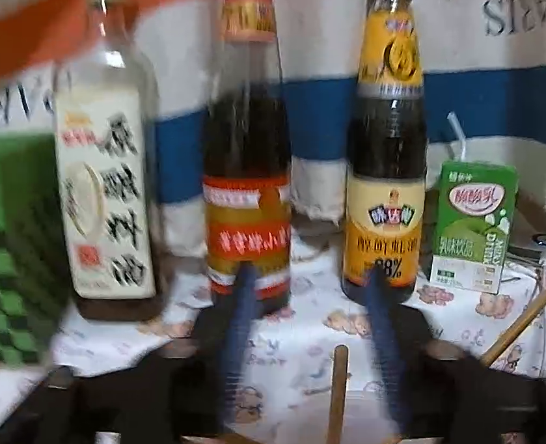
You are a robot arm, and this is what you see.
Are the camera and the point at <213, 40> separated by more than 60 centimeters? Yes or no?
Answer:
no
Tell me the distance from the camera to the point at <412, 326>. Answer in centimetres.
Answer:
9.5 centimeters
In this picture, how far from the camera is the point at <176, 250>? Answer in centimetres.
Answer:
30.4 centimeters
